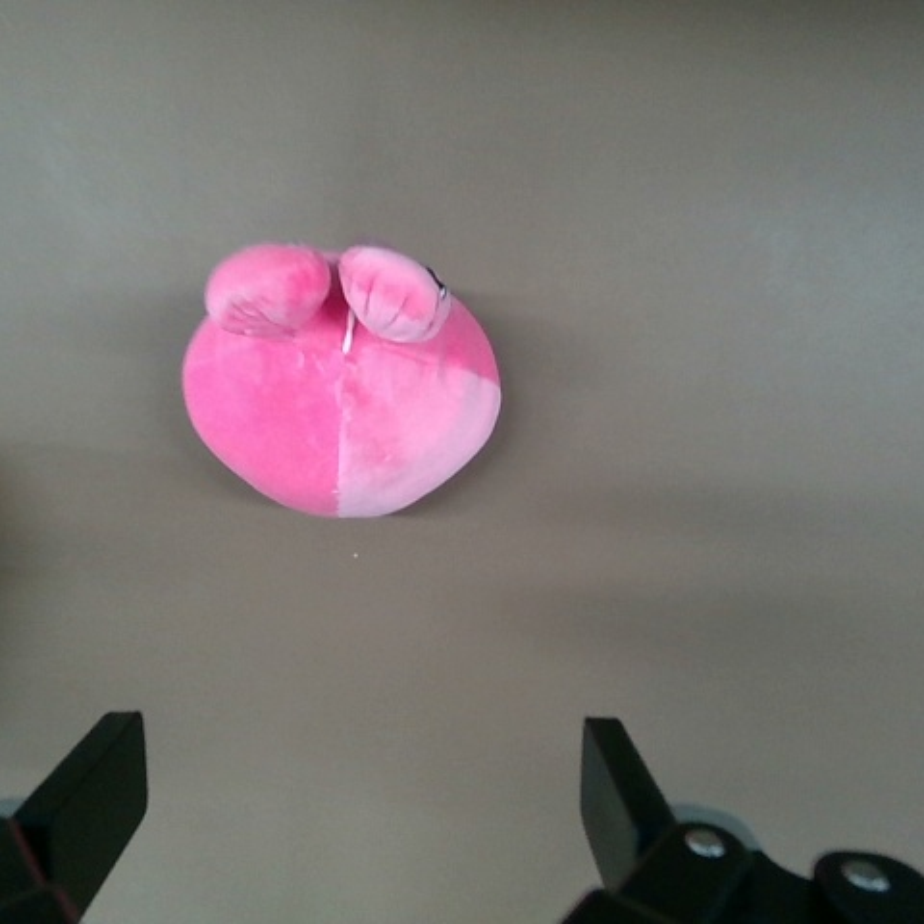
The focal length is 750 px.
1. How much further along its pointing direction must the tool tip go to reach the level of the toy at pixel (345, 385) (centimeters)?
22.2
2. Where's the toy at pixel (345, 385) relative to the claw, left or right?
left
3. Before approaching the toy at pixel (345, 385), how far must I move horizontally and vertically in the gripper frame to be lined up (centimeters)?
left: 2.5, then up: 7.4
